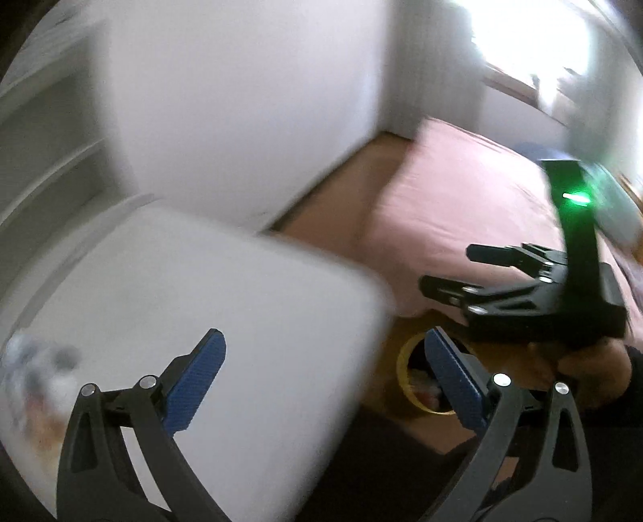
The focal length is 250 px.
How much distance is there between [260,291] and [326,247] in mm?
982

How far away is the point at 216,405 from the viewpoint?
0.15 meters

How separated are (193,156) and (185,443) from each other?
72.0cm

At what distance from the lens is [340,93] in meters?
1.29

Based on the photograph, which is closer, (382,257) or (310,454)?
(310,454)

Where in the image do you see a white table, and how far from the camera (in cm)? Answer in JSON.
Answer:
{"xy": [225, 297], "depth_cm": 21.3}

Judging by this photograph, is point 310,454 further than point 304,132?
No

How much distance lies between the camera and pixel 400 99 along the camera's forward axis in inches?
86.61

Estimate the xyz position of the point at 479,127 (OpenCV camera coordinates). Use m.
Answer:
(1.734, -1.472, 2.027)

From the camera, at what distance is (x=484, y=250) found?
0.745 ft

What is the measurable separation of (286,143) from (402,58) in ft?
6.75

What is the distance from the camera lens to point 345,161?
1.83 m

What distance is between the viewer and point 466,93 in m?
1.84

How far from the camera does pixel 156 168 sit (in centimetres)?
51.0

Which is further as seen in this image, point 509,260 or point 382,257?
point 382,257

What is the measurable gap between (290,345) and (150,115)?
0.62 m

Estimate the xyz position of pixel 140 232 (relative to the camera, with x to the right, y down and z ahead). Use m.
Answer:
(-0.250, -0.040, 0.272)

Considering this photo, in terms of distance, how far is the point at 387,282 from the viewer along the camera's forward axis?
0.72m
